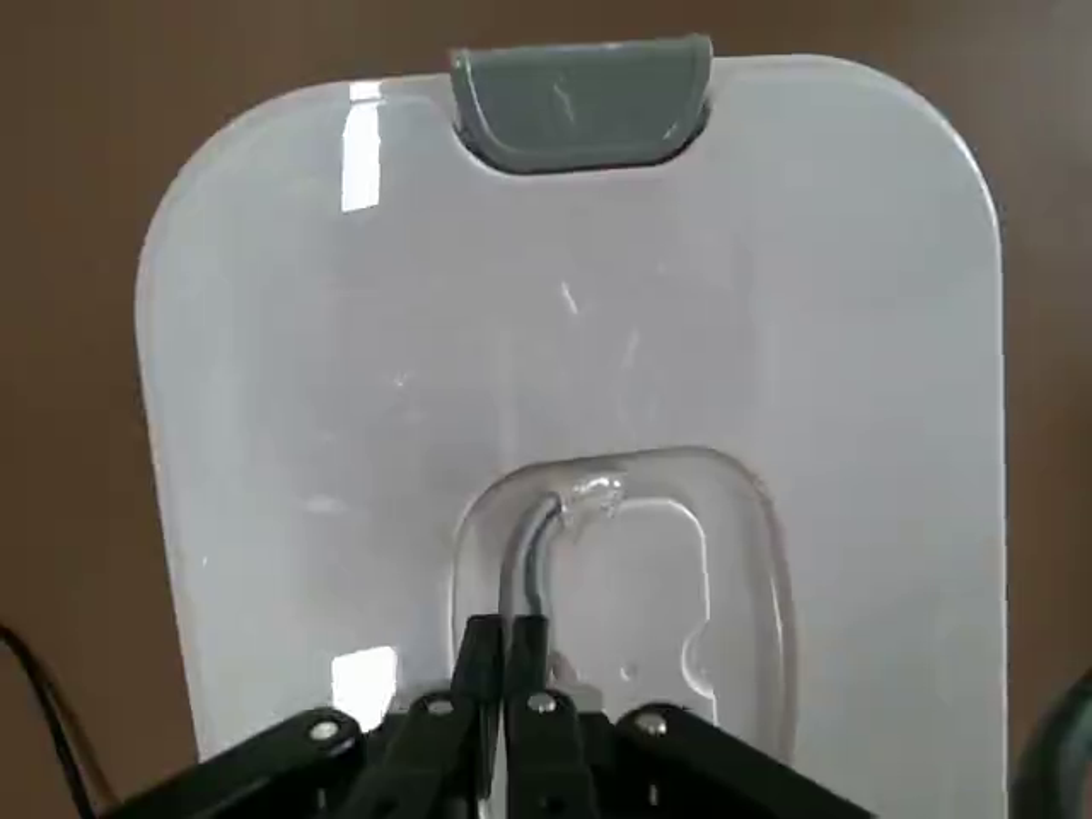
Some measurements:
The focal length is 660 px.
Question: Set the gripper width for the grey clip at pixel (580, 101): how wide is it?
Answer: 3.0 cm

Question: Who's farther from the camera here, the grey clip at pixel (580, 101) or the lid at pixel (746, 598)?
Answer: the lid

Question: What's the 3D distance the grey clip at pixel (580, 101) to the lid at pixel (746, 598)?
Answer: 14.3 cm

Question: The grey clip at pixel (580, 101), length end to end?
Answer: 6.3 cm

